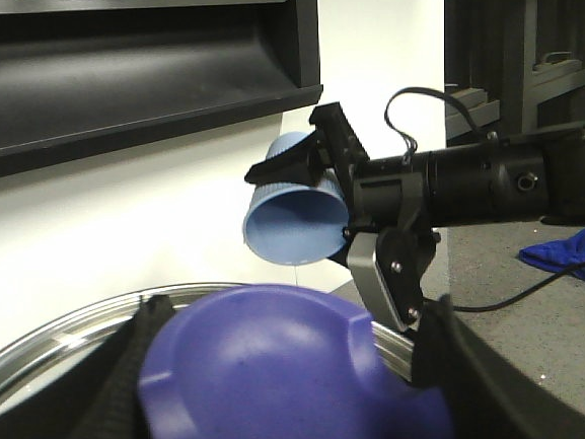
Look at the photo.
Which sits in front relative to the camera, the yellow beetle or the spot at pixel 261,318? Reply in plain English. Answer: No yellow beetle in view, so I can't say.
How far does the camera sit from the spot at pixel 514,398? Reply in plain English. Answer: About 7.3cm from the camera.
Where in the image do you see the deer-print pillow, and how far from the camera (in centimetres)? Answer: This image doesn't seem to have a deer-print pillow in it.
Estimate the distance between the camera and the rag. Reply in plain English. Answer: Maybe 74.0cm.
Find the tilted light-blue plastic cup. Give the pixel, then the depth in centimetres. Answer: 293,221, 43.4cm
